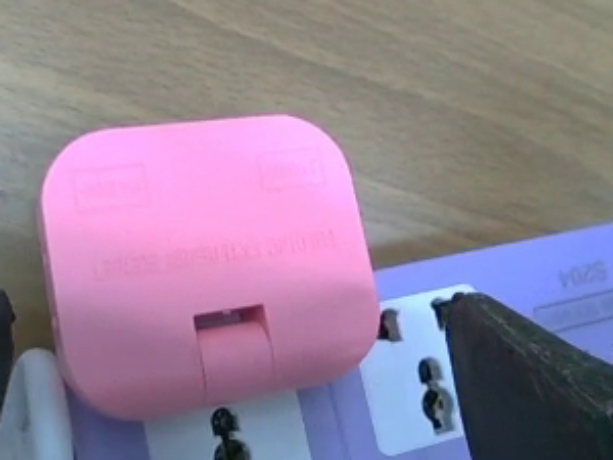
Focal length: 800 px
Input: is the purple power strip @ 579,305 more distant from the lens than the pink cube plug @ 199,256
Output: yes
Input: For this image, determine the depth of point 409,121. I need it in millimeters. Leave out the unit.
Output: 224
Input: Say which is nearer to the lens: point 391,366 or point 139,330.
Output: point 139,330
